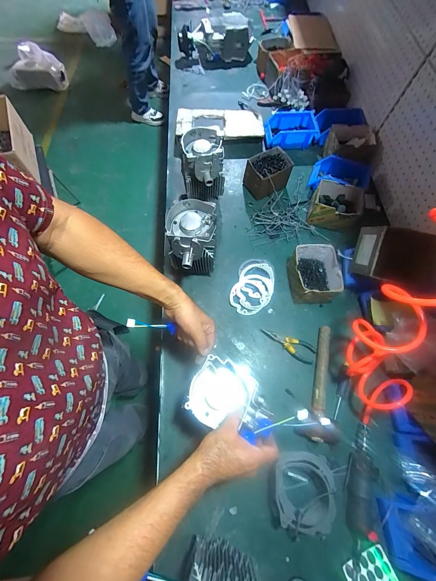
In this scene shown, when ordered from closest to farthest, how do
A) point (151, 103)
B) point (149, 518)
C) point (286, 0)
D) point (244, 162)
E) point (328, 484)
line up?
point (149, 518) → point (328, 484) → point (244, 162) → point (286, 0) → point (151, 103)

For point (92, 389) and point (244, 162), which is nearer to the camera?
point (92, 389)

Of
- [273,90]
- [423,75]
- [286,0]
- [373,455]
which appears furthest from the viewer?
[286,0]

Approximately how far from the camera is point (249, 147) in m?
1.03

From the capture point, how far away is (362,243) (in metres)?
0.69

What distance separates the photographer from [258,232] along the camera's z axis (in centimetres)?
84.0

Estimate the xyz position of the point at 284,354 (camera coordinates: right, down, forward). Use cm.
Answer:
(18.2, 17.7, 68.7)

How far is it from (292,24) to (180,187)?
100.9 cm

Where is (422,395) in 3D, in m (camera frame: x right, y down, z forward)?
(0.449, 0.232, 0.551)

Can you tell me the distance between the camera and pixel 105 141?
2047 mm

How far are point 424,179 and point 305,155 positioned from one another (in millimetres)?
450

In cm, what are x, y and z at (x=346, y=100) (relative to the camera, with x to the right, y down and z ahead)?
(54.8, -80.9, 106.6)

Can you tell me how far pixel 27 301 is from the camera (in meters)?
0.25

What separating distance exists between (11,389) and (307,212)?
0.91 metres

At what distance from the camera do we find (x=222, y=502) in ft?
1.87

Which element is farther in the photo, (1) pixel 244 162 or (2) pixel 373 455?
(1) pixel 244 162

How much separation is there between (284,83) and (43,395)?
1.30 m

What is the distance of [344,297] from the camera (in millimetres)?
741

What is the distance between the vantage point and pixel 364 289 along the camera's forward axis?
2.345 feet

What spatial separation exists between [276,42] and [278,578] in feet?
6.03

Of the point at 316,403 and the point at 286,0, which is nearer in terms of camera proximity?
the point at 316,403

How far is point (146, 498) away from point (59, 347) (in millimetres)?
225

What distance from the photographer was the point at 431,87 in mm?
671
